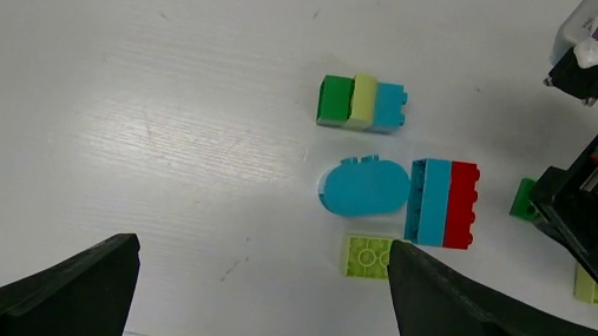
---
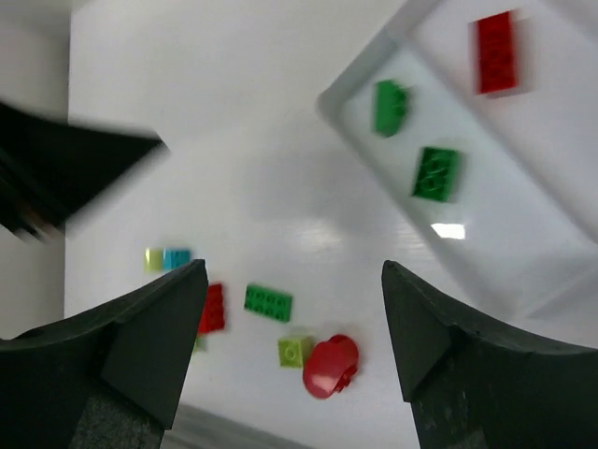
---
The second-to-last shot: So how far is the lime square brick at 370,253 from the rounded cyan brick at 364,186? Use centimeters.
5.1
